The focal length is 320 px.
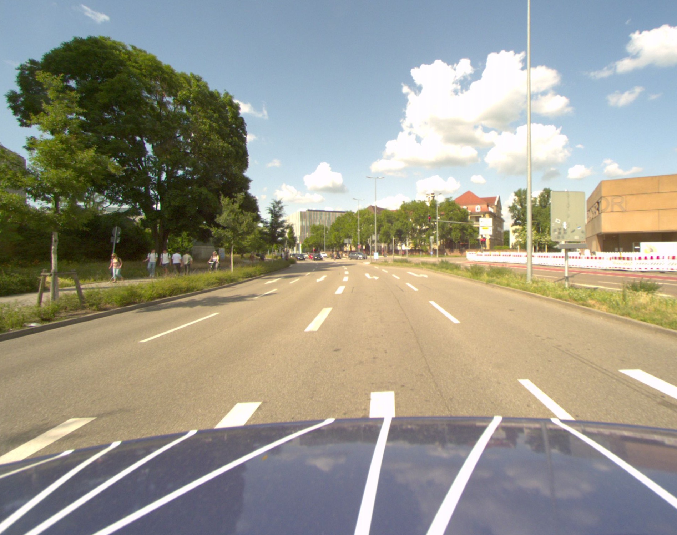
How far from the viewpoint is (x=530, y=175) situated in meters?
11.4

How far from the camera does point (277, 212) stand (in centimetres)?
3256

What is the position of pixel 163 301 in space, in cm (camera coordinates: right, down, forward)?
(-625, 123, 1316)

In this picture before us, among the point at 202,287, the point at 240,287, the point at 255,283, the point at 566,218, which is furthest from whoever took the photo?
the point at 255,283

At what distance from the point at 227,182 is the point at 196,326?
24.5 m

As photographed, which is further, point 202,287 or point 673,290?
point 202,287

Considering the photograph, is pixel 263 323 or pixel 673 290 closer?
pixel 263 323

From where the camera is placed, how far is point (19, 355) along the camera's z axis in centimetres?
695

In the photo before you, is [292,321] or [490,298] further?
[490,298]

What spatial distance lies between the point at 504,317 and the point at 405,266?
22.0 meters

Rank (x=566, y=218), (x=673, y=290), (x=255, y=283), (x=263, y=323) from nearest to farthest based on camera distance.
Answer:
1. (x=263, y=323)
2. (x=566, y=218)
3. (x=673, y=290)
4. (x=255, y=283)

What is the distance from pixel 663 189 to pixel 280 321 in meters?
32.7

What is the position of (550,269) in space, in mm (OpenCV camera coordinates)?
(16188, 220, 22538)

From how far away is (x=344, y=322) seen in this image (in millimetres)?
7933

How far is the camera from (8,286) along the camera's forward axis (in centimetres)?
1411

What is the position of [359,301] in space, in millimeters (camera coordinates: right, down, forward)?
(788, 1166, 11198)

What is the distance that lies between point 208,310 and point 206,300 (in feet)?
7.83

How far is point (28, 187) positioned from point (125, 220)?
64.8ft

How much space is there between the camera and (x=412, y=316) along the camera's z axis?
26.2ft

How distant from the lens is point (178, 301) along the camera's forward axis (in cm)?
1344

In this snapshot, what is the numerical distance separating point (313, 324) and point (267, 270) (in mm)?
18765

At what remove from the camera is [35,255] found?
30491 millimetres

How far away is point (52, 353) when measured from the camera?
6894 millimetres
